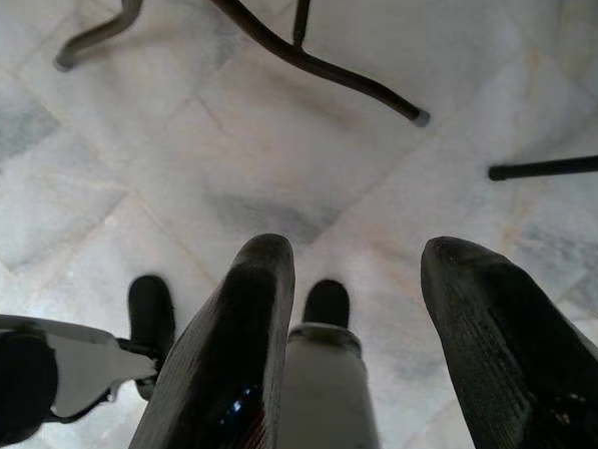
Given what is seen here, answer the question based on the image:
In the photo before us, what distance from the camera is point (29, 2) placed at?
0.734 metres

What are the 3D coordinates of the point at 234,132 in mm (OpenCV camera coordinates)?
(-108, -154, 678)

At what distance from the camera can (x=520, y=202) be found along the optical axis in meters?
0.642

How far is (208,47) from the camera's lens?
691 millimetres

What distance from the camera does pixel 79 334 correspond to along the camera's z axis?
1.330 ft

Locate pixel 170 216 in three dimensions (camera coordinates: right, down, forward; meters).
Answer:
(-0.215, -0.013, 0.677)

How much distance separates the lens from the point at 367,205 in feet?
2.150

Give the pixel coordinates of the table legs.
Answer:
(308,58)

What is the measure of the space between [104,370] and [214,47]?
1.744ft

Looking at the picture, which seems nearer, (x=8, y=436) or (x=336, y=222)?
(x=8, y=436)

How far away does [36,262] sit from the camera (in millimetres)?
691

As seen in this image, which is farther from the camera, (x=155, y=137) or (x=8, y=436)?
(x=155, y=137)

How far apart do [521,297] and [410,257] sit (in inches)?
23.54

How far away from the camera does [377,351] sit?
0.639 m

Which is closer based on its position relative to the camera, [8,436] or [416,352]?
[8,436]

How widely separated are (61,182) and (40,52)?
0.246 metres

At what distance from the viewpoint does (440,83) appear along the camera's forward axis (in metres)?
0.660

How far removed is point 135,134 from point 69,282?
27.5 centimetres
